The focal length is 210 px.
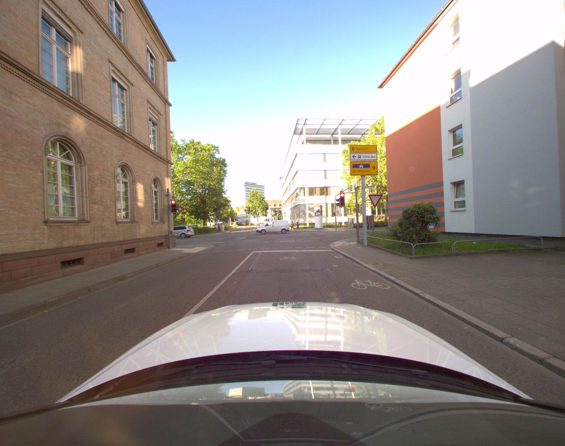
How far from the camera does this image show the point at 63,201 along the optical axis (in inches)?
284

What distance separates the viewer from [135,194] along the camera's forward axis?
10.9 meters

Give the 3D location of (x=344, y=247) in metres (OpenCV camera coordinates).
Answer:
(3.20, 1.40, 11.70)

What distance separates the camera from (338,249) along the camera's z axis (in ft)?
37.2

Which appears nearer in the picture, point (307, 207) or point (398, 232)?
point (398, 232)

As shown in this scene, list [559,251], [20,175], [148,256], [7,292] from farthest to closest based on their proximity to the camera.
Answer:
[148,256], [559,251], [20,175], [7,292]

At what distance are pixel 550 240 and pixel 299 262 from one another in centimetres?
901

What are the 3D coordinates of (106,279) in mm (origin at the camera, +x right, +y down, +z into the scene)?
(-5370, 1711, 6306)

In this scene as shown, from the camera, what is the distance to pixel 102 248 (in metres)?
8.43

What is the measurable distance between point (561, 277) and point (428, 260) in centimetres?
283

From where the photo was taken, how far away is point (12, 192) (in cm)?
554

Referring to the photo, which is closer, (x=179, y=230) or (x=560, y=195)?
(x=560, y=195)

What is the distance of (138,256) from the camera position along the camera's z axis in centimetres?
1069

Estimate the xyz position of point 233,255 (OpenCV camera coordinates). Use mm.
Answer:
(-2552, 1643, 10259)

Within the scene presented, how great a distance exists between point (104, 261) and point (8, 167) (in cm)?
421

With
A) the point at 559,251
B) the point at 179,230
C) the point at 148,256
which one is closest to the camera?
the point at 559,251

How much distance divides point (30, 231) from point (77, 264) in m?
1.96

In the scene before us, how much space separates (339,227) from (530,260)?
111 feet

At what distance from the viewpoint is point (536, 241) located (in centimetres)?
800

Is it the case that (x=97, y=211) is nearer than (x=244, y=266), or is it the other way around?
(x=244, y=266)

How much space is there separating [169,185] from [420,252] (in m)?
15.2

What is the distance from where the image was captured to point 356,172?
11.1 m

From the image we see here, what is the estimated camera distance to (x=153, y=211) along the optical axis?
12998 millimetres
